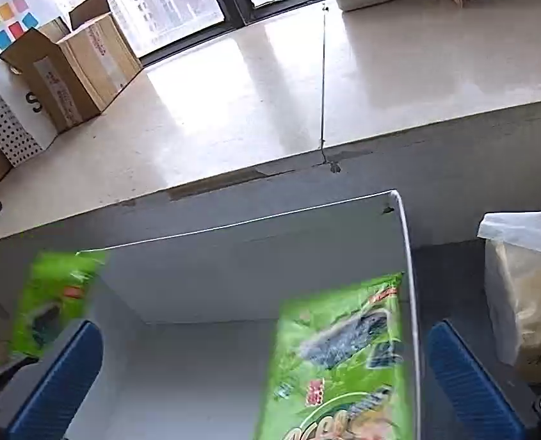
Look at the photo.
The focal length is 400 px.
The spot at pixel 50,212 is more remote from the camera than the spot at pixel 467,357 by 13in.
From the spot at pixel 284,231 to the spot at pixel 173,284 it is 5in.
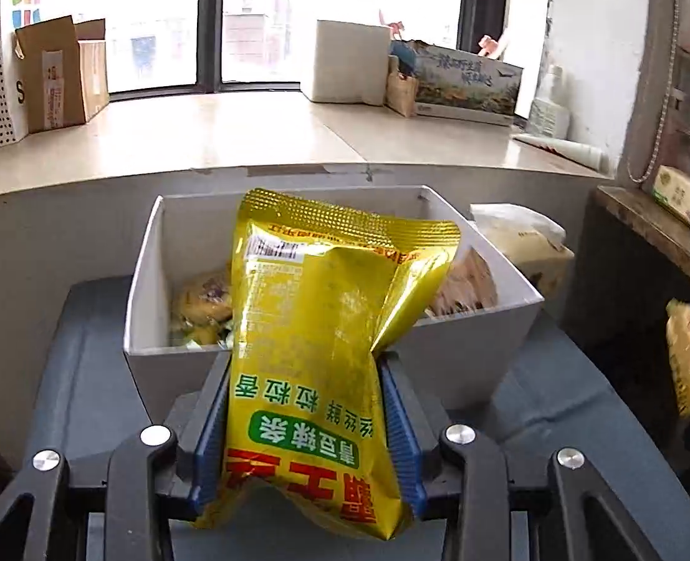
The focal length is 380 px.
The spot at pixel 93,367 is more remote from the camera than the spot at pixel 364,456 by 8in.
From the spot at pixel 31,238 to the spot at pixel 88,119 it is 14in.
